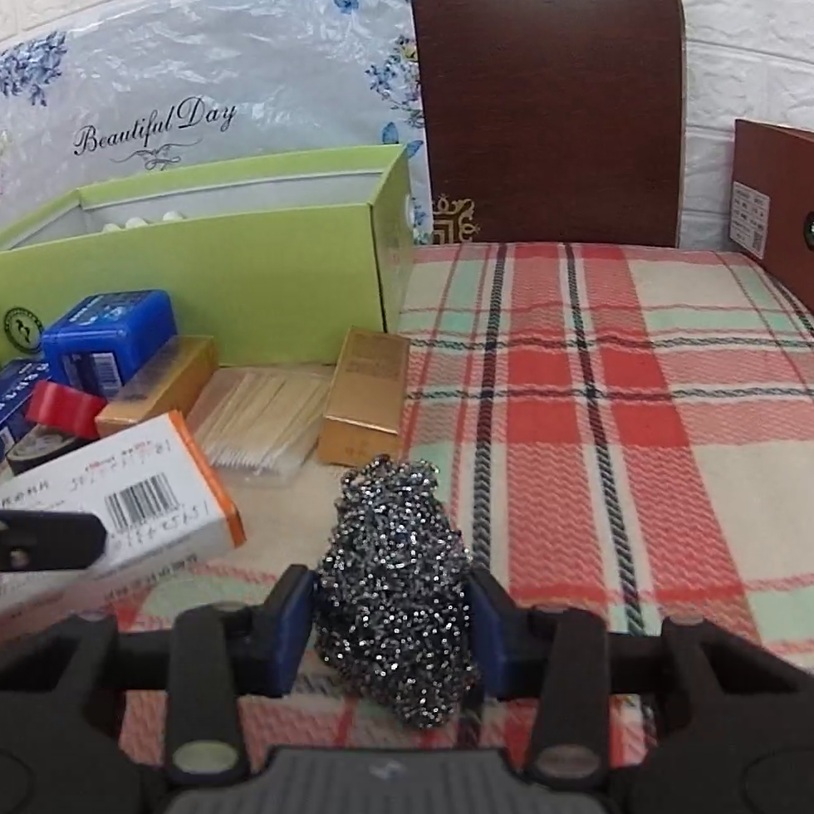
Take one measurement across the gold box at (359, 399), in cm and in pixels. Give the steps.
Actual size ≈ 3.2 cm
Opposite edges: (327, 394), (403, 406)
Size in pixels = √((403 − 327)² + (406 − 394)²) = 77 px
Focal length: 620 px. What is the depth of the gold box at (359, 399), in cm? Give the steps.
Distance = focal length × actual size / size in pixels = 620 × 3.2 / 77 = 25.8 cm
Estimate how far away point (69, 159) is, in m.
0.497
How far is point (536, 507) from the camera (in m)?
0.228
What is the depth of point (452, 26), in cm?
40.0
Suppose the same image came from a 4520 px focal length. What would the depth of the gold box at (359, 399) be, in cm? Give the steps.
Distance = focal length × actual size / size in pixels = 4520 × 3.2 / 77 = 187.8 cm
